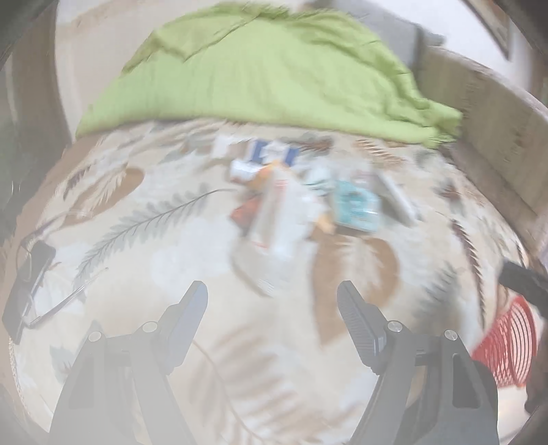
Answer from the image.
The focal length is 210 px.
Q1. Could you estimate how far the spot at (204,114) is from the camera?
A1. About 17 inches.

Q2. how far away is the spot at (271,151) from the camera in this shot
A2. It's roughly 12 inches from the lens.

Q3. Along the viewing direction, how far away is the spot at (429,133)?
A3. Roughly 22 inches.

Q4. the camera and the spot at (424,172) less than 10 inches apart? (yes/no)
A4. no

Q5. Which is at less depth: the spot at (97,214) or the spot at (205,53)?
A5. The spot at (97,214) sits closer.

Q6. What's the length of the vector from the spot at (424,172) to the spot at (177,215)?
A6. About 23 inches apart.

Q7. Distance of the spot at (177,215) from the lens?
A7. Its depth is about 10 inches.

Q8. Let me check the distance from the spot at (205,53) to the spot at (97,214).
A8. Roughly 18 inches in a straight line.

